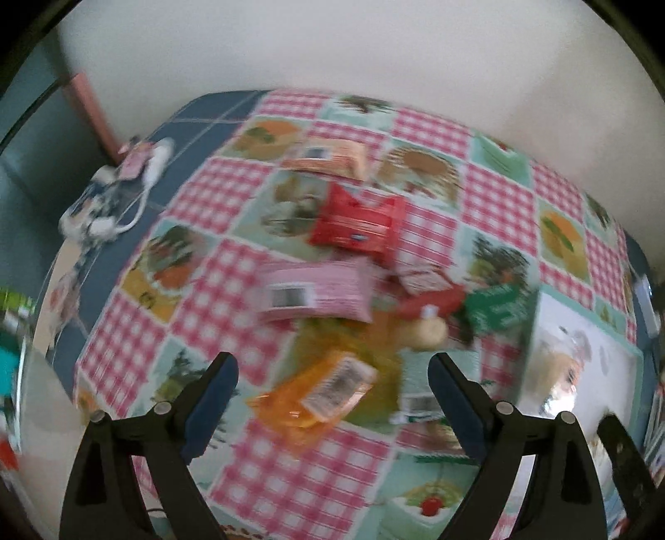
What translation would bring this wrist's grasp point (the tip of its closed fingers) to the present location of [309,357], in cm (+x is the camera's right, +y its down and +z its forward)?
(-1.9, 2.7, 8.4)

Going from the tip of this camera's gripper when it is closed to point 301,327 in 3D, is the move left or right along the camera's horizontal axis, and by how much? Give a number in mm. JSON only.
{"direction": "left", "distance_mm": 27}

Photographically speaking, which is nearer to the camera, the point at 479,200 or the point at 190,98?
the point at 479,200

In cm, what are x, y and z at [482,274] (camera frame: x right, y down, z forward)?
(16.1, -1.2, 23.9)

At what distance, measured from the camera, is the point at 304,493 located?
0.161 metres

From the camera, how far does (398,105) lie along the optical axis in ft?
1.120

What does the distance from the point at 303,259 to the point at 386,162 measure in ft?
0.596

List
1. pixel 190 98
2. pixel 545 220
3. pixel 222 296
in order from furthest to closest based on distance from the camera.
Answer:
pixel 190 98 → pixel 545 220 → pixel 222 296

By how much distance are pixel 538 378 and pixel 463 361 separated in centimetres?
8.8

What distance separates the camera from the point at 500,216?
26.9cm

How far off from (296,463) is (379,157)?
0.365m

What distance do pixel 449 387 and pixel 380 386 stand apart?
0.125 metres

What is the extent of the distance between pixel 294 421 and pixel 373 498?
0.346 ft

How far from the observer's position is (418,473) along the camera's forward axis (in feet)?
0.544

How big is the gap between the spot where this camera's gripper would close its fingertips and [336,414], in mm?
58

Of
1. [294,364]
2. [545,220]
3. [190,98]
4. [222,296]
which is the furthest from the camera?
[190,98]

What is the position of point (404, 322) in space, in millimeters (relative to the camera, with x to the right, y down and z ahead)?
(66, 34, 223)

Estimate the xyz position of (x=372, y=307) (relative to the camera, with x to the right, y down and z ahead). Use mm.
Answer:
(38, 20, 231)

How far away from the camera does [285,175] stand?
30.8 centimetres

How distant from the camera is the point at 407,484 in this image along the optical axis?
162mm

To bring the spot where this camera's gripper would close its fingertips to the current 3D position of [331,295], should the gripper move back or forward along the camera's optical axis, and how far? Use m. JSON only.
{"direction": "forward", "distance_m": 0.070}

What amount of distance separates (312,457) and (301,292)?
14.0cm

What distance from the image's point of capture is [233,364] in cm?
10.1

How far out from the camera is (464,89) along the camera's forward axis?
0.947ft

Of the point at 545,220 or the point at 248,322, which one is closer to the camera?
the point at 248,322

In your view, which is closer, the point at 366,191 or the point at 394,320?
the point at 394,320

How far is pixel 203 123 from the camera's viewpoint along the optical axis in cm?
40.0
